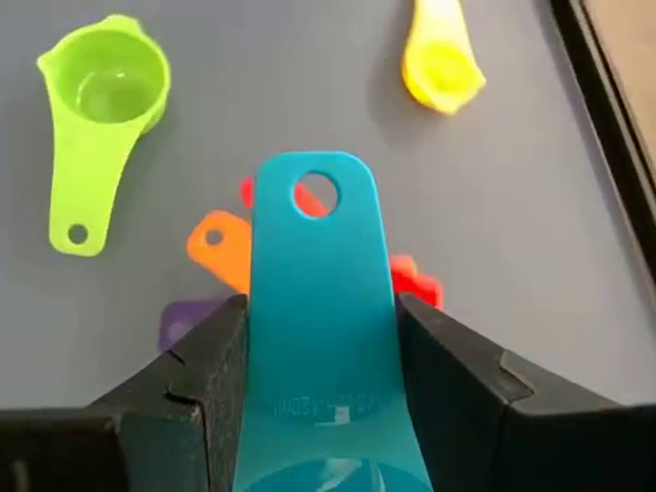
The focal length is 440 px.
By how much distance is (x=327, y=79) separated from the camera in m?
0.316

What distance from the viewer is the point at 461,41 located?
330 millimetres

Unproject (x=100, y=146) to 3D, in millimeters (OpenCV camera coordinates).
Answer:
(-123, -53, 231)

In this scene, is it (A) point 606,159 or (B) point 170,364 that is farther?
(A) point 606,159

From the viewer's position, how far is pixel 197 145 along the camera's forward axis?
0.276m

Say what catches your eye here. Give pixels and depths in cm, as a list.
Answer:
- teal measuring cup (313, 315): 10.0 cm

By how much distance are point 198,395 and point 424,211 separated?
10.59 inches

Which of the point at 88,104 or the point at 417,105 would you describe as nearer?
the point at 88,104

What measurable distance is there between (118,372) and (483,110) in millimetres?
309

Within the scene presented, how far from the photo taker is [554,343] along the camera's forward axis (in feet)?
1.043

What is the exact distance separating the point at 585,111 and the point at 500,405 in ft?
1.266

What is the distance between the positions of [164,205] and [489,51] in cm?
28.0

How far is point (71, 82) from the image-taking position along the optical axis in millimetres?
250

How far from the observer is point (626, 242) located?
1.176 ft

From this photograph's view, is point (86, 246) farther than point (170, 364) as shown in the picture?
Yes

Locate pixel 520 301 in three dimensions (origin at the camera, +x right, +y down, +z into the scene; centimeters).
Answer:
(13.0, 3.8, 31.8)

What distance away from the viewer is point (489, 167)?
338 millimetres

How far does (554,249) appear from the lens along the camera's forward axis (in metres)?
0.337
